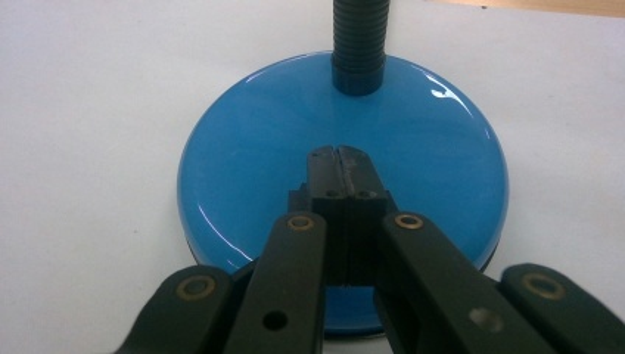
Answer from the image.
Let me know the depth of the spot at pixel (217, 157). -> 13.4 centimetres
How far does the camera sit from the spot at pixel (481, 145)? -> 13.1 centimetres
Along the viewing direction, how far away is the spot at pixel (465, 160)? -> 12.7 centimetres
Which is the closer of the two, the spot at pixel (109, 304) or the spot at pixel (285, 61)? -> the spot at pixel (109, 304)
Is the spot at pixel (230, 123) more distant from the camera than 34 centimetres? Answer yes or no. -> no
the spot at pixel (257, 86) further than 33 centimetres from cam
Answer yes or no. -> no
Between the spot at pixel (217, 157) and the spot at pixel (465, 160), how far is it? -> 10.1 centimetres
